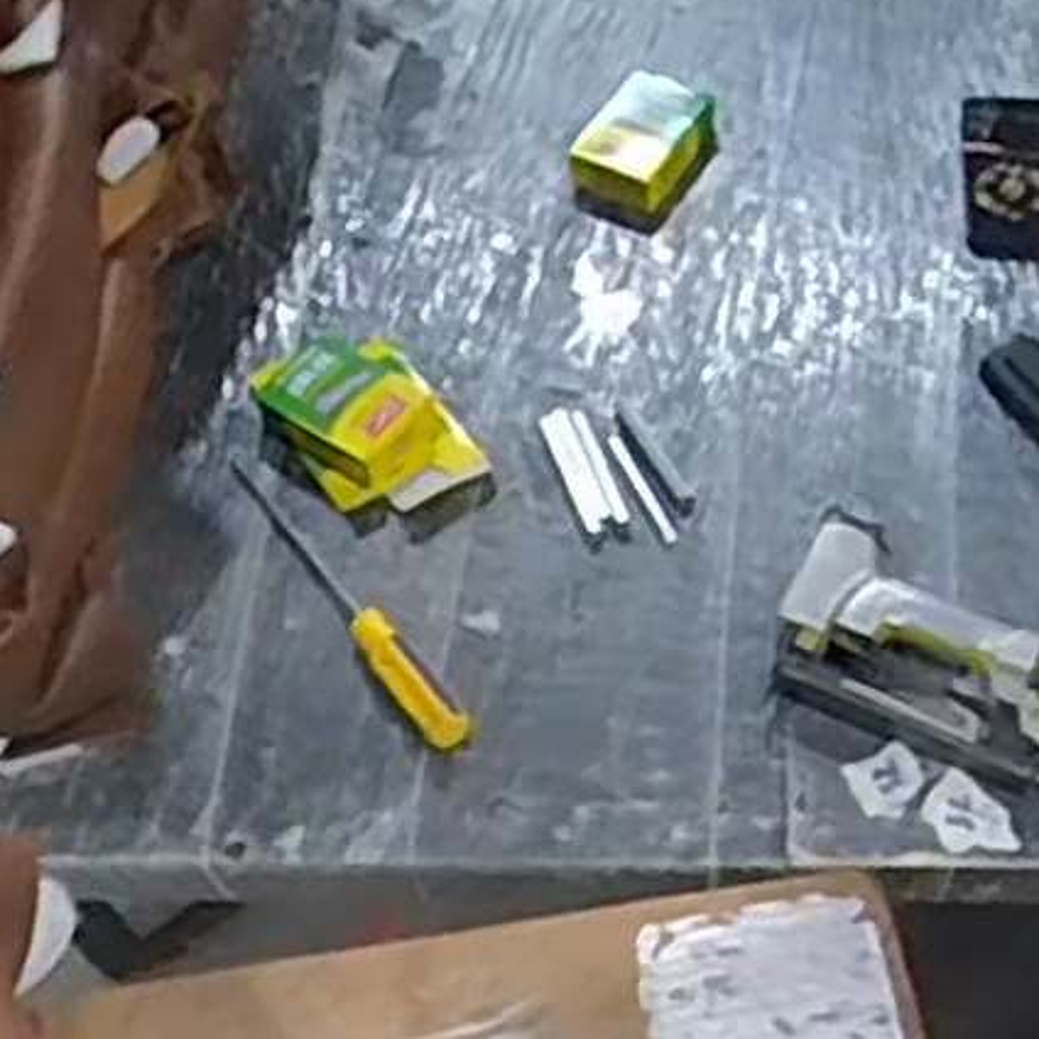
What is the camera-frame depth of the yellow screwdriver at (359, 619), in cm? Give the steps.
Opposite edges: (229, 465), (462, 749)
Real span across the line of sight ≈ 24.7 cm
Apparent span = sqrt((462 - 229)^2 + (749 - 465)^2) = 367 px
Focal length ≈ 1730 px
Distance from the camera = focal length * real span / apparent span = 1730 * 24.7 / 367 = 116.4 cm
